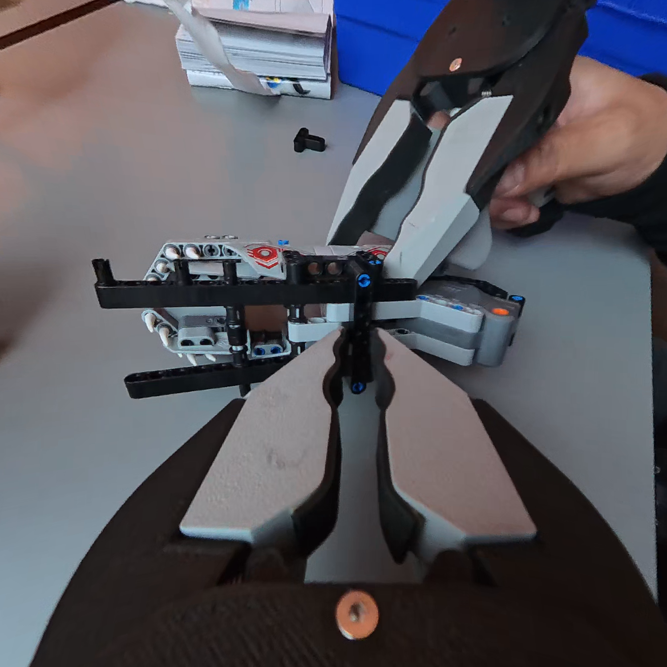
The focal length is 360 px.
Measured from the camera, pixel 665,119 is 17.6 cm away.
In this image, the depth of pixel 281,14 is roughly 36.3 cm.
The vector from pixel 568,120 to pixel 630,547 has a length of 20.7 cm.
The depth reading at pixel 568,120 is 17.8 cm.
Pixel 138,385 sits 13.9 cm from the camera.
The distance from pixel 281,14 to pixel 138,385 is 38.4 cm.
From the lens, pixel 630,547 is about 14.8 cm away.
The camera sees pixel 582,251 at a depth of 26.0 cm.
